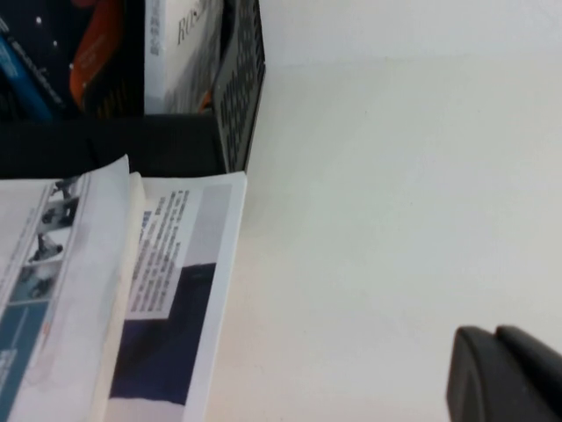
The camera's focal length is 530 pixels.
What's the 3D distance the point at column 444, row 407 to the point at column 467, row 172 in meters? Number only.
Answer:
0.206
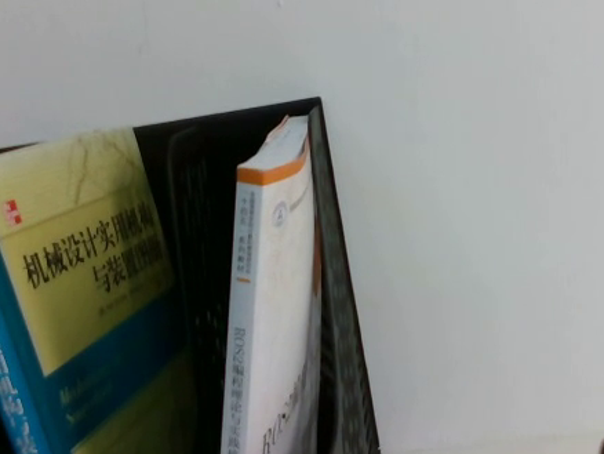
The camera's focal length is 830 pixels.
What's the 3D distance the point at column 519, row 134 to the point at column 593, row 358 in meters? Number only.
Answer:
0.175
